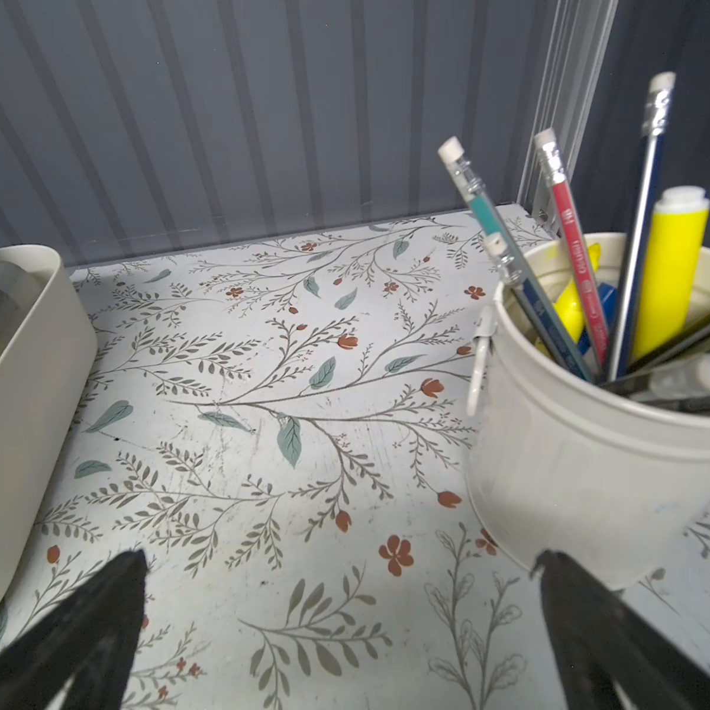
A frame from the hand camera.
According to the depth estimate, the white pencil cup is 13.5 cm from the camera.
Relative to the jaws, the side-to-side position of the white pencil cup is 8.4 cm to the right.
